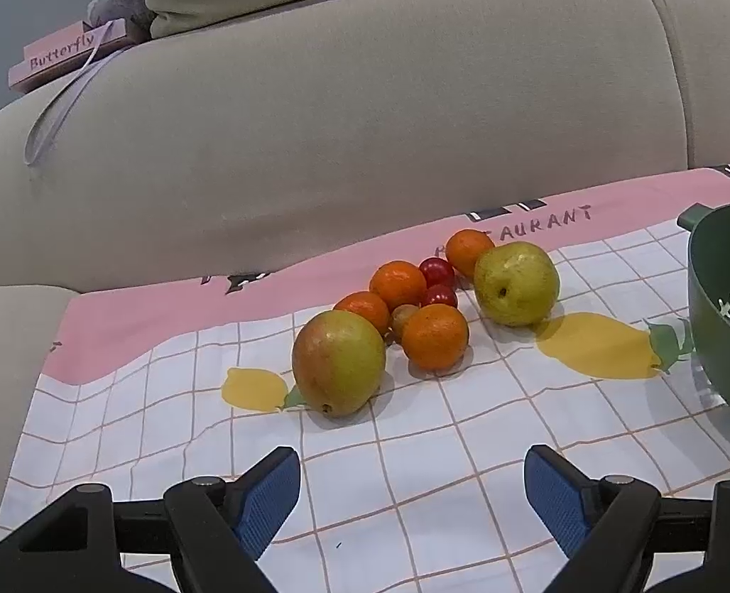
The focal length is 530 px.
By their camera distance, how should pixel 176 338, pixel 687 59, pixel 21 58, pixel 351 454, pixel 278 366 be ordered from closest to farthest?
pixel 351 454
pixel 278 366
pixel 176 338
pixel 687 59
pixel 21 58

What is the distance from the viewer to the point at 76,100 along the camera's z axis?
527mm

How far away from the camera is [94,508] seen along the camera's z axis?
8.3cm

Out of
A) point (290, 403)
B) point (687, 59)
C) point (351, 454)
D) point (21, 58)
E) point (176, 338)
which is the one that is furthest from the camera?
point (21, 58)

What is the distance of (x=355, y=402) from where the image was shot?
33.4 cm

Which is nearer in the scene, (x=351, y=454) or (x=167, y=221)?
(x=351, y=454)

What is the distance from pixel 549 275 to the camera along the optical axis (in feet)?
1.174

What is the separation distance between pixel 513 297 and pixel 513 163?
24.6 centimetres

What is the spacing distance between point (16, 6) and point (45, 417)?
0.612 metres

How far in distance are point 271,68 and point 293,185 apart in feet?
0.429

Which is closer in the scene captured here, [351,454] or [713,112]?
[351,454]

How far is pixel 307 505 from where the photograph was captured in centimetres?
29.2

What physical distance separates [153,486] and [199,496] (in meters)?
0.273

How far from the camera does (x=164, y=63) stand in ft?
1.725

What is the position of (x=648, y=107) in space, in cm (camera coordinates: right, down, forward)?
(32.8, -22.9, 53.3)

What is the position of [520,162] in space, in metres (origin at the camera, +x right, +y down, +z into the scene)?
(0.166, -0.146, 0.545)

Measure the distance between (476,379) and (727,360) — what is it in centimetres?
16.2

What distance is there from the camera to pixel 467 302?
0.416m

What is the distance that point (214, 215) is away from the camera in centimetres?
54.9

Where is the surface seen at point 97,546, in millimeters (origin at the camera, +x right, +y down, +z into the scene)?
(-44, 39, 70)

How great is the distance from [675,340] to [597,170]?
0.283 meters

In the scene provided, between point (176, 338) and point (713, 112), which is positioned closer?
point (176, 338)

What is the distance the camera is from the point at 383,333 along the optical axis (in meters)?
0.388
